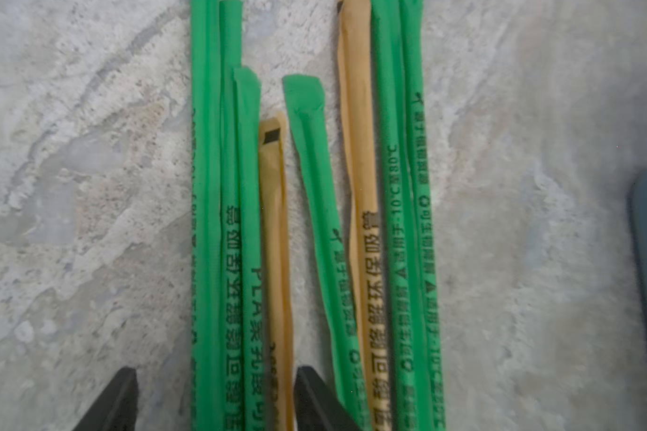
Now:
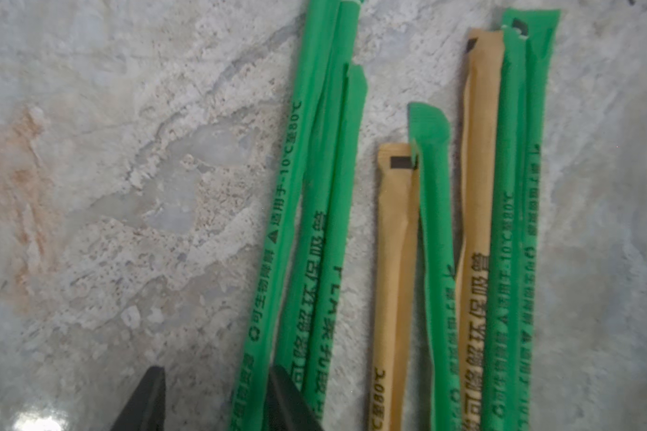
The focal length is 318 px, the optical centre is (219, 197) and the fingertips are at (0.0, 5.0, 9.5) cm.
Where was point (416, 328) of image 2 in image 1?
[315, 296]
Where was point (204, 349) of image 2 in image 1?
[100, 350]
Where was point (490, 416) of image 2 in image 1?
[399, 372]
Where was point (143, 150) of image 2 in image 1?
[18, 173]
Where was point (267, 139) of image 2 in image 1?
[141, 139]
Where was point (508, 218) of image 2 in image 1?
[394, 171]
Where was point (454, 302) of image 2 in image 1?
[347, 263]
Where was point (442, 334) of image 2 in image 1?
[337, 298]
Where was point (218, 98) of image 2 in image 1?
[87, 109]
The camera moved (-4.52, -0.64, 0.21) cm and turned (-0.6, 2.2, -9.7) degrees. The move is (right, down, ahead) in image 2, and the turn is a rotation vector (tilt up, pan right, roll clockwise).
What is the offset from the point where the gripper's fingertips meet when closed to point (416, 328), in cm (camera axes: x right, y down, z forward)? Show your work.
Same point in image 1: (315, 296)
Lens distortion: small
Corrected for the turn = (315, 296) rotated by (0.6, -2.2, 9.7) degrees = (284, 305)
Parallax in x = 284 - 416 = -132 px
Pixels from centre = 284 - 219 = 65 px
Depth = (focal length * move right - pixels from centre * move ahead) / parallax = (318 * (-4.52) - 65 * 0.21) / (-132) = (-1437.36 - 13.65) / (-132) = -1451.01 / (-132) = 11.0 cm
Right of the camera ~ 6.8 cm
Down from the camera ~ 4.3 cm
From the fingertips = (right, down, depth) - fingertips = (6.8, 4.3, 11.0) - (0.0, 5.0, 9.5) = (6.8, -0.7, 1.5) cm
Between the fingers? no
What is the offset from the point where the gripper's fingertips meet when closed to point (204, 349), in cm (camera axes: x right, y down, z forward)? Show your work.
Same point in image 1: (100, 350)
Lens distortion: small
Corrected for the turn = (100, 350) rotated by (0.6, -2.2, 9.7) degrees = (62, 325)
Parallax in x = 62 - 204 = -142 px
Pixels from centre = 62 - 219 = -157 px
Depth = (focal length * move right - pixels from centre * move ahead) / parallax = (318 * (-4.52) - (-157) * 0.21) / (-142) = (-1437.36 - (-32.97)) / (-142) = -1404.39 / (-142) = 9.9 cm
Right of the camera ~ -0.5 cm
Down from the camera ~ 4.4 cm
From the fingertips = (right, down, depth) - fingertips = (-0.5, 4.4, 9.9) - (0.0, 5.0, 9.5) = (-0.5, -0.6, 0.4) cm
Between the fingers? maybe
